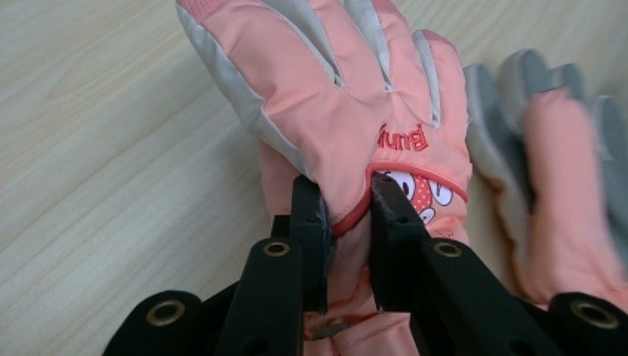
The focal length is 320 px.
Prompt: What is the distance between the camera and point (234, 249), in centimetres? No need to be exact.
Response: 16 cm.

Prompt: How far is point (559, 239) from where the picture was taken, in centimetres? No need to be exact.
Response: 15 cm.

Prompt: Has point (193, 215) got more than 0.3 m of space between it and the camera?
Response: No.

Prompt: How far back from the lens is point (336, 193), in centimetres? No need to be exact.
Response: 9 cm.

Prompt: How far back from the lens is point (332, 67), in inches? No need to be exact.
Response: 4 in.

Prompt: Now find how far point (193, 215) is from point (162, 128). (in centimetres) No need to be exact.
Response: 5 cm.

